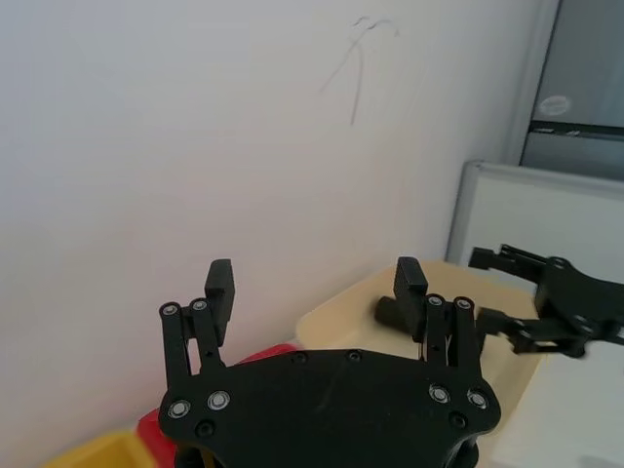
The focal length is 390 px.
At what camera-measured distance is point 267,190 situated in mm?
463

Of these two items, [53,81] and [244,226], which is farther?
[244,226]

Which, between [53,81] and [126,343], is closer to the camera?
[53,81]

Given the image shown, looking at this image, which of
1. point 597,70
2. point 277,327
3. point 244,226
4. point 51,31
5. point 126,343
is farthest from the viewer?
point 597,70

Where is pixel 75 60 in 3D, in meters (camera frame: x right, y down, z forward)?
(-0.167, -0.124, 0.270)

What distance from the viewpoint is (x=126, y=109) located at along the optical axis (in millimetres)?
307

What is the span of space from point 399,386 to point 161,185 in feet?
1.00

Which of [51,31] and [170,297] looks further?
[170,297]

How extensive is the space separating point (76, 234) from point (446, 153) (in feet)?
2.28

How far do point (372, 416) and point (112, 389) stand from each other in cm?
34.9

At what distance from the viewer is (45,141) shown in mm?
270

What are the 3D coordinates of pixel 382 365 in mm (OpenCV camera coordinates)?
(22, 40, 117)

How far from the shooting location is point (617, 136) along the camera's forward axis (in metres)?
1.03

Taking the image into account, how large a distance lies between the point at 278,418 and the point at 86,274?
28.2 centimetres

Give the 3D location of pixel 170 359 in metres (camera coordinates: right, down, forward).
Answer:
(-0.050, 0.044, 0.136)

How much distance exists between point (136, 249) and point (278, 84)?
0.23 metres

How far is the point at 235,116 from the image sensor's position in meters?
0.39

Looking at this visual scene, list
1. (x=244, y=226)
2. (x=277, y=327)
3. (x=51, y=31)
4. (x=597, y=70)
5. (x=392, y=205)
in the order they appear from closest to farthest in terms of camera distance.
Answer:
(x=51, y=31), (x=244, y=226), (x=277, y=327), (x=392, y=205), (x=597, y=70)

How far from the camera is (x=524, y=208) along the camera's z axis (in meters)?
0.78

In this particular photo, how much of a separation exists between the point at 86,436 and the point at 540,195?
825mm

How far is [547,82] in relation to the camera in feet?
3.61

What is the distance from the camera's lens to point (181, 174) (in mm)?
365

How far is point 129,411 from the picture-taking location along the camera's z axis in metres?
0.39
